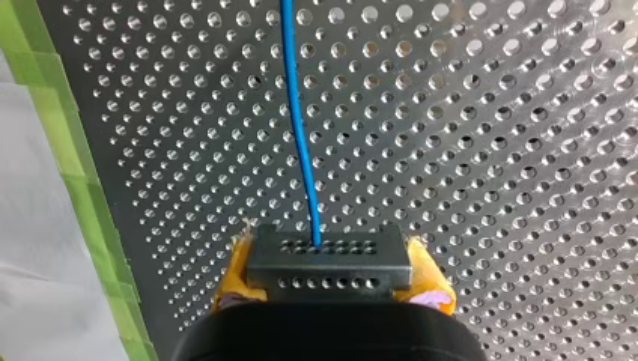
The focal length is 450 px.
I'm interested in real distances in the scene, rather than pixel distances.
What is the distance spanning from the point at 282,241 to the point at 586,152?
0.770 ft

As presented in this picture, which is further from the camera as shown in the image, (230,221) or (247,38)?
(230,221)

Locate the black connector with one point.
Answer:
(330, 263)

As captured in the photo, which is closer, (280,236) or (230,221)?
(280,236)

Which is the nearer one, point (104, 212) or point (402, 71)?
point (402, 71)

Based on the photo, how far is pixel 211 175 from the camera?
36.1 cm

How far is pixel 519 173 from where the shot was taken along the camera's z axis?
0.968 feet

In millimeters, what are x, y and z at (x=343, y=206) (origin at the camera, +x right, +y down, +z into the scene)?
(17, 10, 345)

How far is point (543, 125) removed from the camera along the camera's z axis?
27.5 cm

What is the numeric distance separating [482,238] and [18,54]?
1.226 feet

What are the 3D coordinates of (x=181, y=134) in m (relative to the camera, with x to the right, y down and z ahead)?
(-0.107, -0.045, 0.347)

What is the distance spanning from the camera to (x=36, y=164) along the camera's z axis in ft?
1.342

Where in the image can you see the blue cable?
[300, 136]

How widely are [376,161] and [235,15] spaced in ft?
0.439

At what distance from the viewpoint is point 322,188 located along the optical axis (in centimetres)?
34.3

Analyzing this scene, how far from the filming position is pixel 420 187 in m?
0.319

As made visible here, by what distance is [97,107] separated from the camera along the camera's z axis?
1.160ft

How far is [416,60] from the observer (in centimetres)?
27.3

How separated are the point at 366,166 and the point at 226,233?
0.145 m
